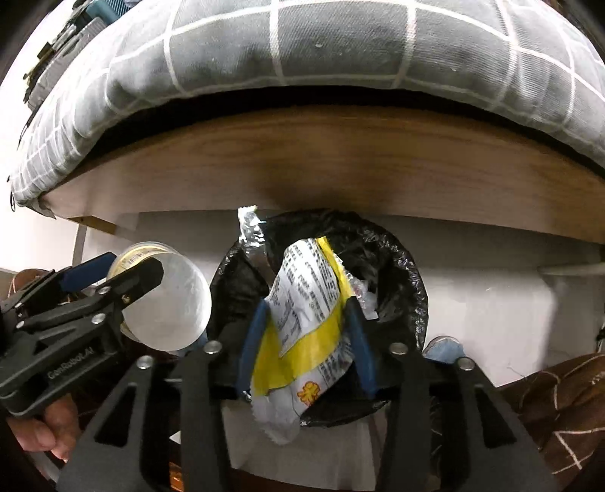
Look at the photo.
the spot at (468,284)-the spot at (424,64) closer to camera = The spot at (424,64).
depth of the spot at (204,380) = 5.9 cm.
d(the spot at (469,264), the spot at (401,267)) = 34.8 cm.
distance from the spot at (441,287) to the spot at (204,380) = 53.2 cm.
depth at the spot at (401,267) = 25.6 cm.
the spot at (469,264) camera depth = 46.2 cm.
